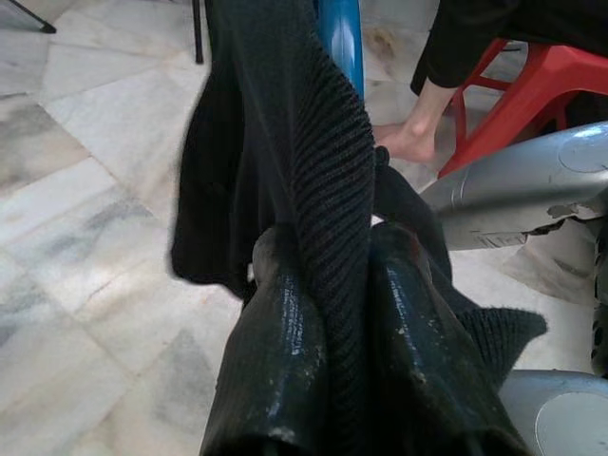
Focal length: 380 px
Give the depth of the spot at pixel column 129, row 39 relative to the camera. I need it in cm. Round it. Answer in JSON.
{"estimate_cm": 115}
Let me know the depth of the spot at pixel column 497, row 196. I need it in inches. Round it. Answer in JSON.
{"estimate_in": 15}
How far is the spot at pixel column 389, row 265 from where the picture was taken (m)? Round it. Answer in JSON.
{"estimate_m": 0.07}
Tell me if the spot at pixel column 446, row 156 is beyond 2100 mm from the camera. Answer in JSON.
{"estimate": false}
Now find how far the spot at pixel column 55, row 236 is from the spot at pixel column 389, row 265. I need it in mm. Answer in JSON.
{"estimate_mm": 994}
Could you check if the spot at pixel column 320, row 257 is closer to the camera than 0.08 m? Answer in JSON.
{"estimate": true}
